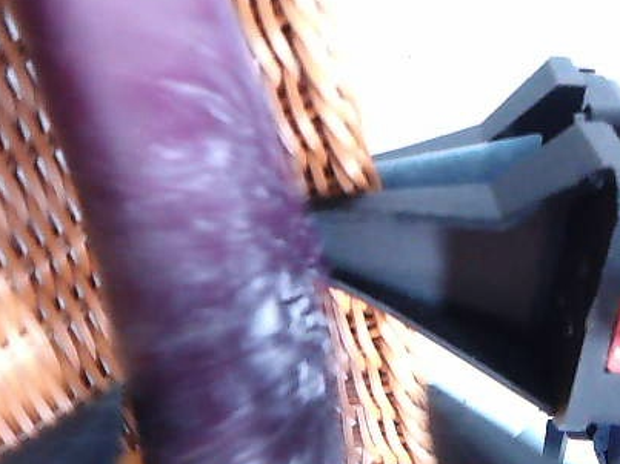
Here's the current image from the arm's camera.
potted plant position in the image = not visible
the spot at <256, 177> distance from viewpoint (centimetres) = 12.3
